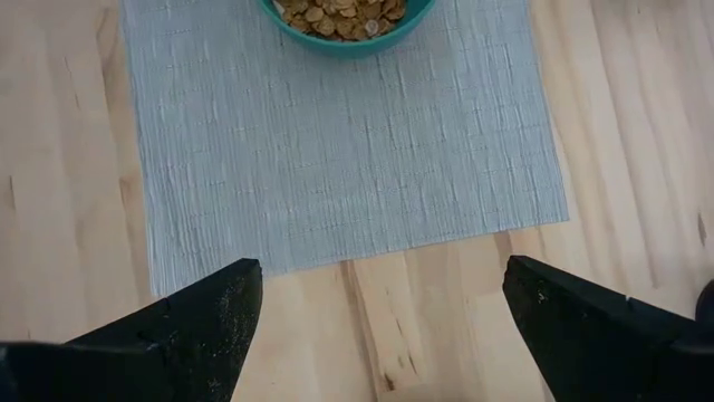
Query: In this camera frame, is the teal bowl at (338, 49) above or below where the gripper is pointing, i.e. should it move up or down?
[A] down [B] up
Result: B
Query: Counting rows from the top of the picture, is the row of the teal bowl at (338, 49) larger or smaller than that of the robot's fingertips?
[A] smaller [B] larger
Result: A
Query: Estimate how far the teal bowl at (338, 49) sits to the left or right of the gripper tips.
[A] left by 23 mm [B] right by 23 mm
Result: A
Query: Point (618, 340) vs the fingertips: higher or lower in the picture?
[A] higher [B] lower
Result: B
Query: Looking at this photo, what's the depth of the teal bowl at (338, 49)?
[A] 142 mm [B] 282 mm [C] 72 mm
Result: B
